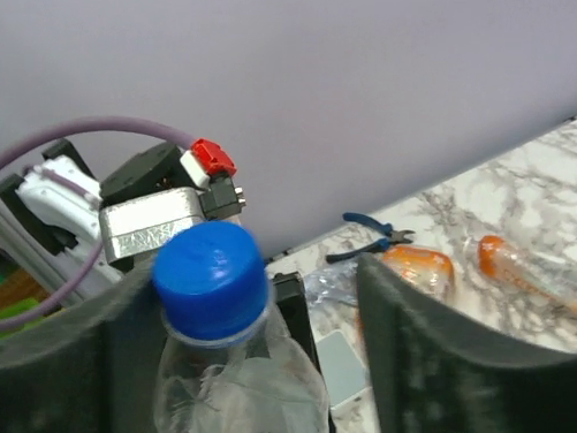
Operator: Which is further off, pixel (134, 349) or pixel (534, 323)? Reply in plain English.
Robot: Ranking pixel (134, 349) and pixel (534, 323) by depth, the farther comes out as pixel (534, 323).
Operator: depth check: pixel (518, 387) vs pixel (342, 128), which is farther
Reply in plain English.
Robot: As for pixel (518, 387) and pixel (342, 128), the farther away is pixel (342, 128).
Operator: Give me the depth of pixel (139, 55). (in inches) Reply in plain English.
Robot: The scene depth at pixel (139, 55) is 24.5 inches.
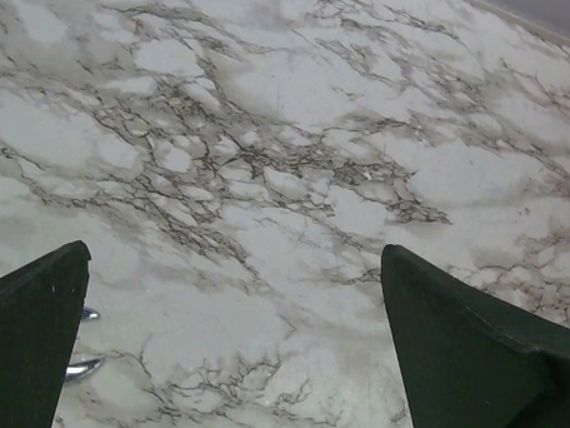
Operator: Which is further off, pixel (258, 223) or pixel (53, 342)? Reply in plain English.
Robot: Ranking pixel (258, 223) and pixel (53, 342) by depth, the farther comes out as pixel (258, 223).
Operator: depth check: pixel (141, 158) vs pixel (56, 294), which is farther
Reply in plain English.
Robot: As for pixel (141, 158) and pixel (56, 294), the farther away is pixel (141, 158).
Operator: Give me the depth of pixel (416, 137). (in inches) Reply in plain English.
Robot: The scene depth at pixel (416, 137) is 19.1 inches.
